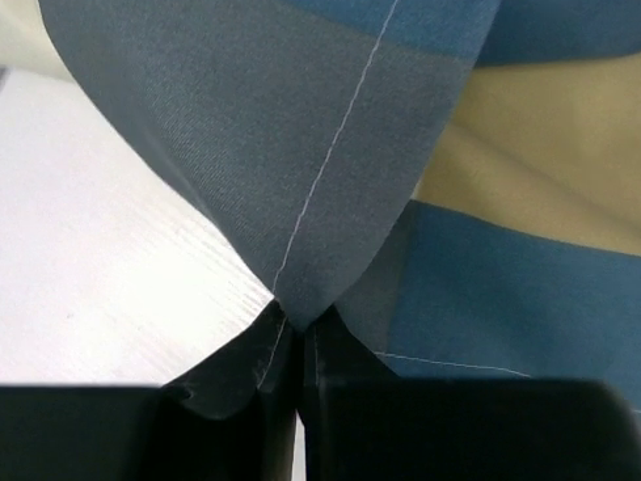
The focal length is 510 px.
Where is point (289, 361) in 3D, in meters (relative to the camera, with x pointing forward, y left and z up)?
(0.096, 0.006, -0.022)

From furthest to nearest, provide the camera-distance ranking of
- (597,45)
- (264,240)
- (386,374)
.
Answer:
(597,45) > (264,240) > (386,374)

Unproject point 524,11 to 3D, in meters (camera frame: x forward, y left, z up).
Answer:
(0.162, -0.065, 0.073)

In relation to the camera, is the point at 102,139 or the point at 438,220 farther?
the point at 102,139

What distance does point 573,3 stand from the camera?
6.35 inches

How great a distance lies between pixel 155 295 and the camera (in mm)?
219

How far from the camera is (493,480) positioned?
30mm

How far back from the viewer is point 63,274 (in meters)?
0.223

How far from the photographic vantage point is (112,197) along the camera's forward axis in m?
0.213

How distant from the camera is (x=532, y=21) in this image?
0.535ft

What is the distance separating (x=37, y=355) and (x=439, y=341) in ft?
0.590

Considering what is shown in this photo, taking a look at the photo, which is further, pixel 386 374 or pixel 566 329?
pixel 566 329

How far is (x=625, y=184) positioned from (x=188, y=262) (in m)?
0.166

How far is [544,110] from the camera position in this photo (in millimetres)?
169

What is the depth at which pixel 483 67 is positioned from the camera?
0.169 metres

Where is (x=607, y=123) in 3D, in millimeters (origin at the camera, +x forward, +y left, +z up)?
(167, -95, 39)

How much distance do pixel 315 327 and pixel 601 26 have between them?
0.455 ft

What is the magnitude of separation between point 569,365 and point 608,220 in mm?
53

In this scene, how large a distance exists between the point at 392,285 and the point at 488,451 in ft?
0.502

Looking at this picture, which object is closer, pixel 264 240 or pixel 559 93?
pixel 264 240

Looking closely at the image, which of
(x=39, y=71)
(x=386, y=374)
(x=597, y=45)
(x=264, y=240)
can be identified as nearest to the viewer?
(x=386, y=374)

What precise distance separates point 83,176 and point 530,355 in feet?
0.622

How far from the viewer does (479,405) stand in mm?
33
